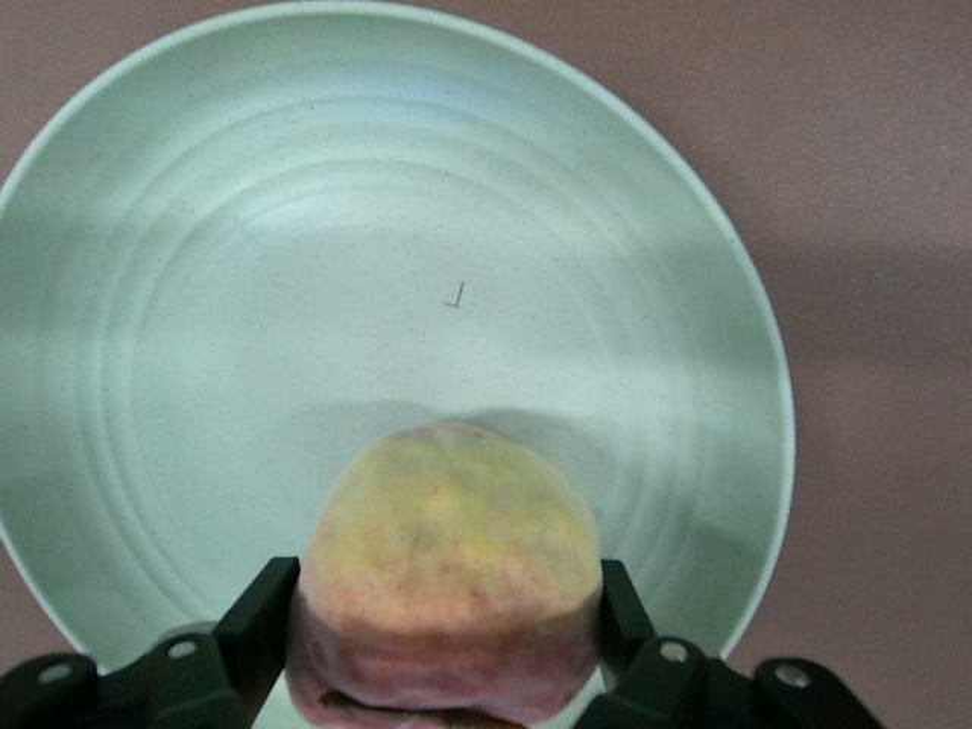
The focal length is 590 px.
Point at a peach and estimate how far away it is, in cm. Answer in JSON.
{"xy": [447, 599], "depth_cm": 10.9}
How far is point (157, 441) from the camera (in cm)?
18.3
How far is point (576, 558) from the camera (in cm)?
12.4
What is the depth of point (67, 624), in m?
0.18
